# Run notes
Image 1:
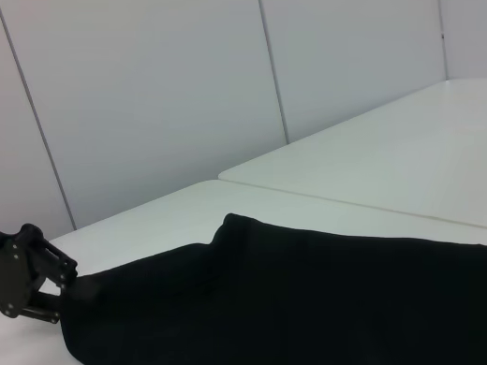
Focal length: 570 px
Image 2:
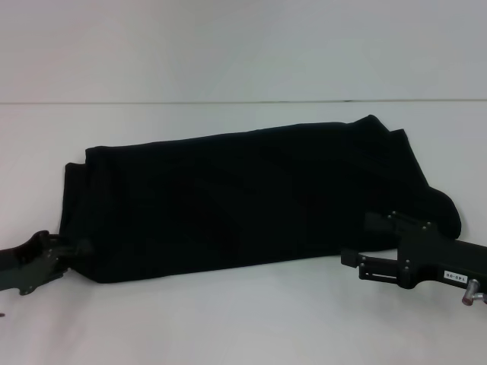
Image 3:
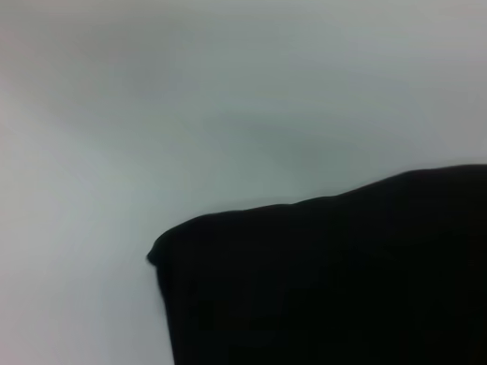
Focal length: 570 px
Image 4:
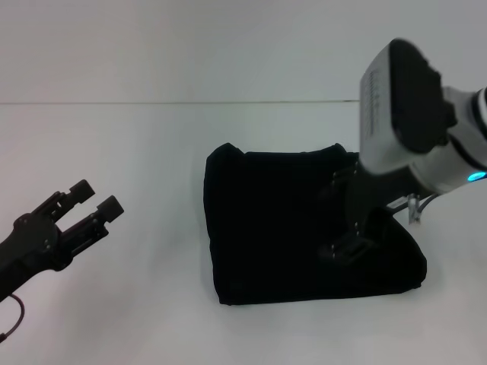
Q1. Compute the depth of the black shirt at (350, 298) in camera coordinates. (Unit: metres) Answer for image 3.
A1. 0.295 meters

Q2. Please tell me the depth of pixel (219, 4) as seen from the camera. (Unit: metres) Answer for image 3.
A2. 0.410 meters

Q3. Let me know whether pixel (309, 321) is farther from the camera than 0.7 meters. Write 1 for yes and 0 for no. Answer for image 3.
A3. 0

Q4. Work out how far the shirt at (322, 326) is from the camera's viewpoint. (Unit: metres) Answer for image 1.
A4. 0.405 meters

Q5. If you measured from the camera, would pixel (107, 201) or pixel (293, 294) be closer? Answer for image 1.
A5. Pixel (293, 294)

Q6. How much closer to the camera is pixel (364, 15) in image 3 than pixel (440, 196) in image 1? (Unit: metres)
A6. 0.169 meters

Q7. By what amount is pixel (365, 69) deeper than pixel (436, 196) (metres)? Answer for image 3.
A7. 0.071 meters

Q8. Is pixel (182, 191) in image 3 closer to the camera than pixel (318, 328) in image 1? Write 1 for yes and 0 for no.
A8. 1

